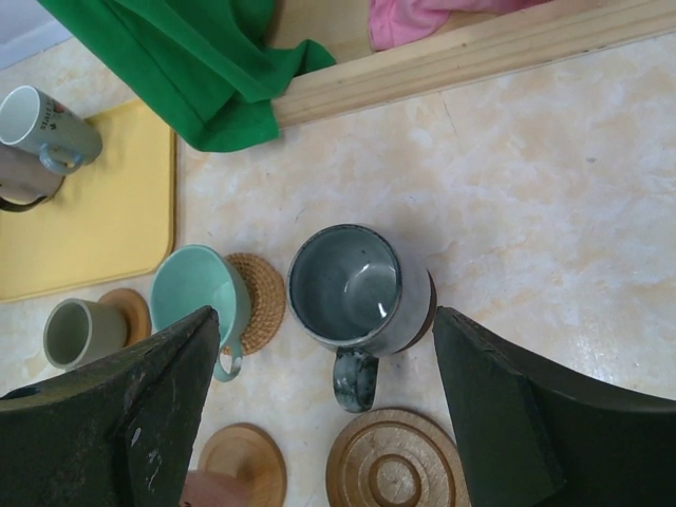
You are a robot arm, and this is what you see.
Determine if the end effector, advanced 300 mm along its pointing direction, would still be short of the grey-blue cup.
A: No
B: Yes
A
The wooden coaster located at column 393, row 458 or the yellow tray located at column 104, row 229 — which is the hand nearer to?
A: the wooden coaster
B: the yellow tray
A
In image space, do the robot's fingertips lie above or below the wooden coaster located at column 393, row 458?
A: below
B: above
B
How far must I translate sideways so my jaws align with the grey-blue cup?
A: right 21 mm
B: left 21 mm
A
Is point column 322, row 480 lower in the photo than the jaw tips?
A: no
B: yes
B
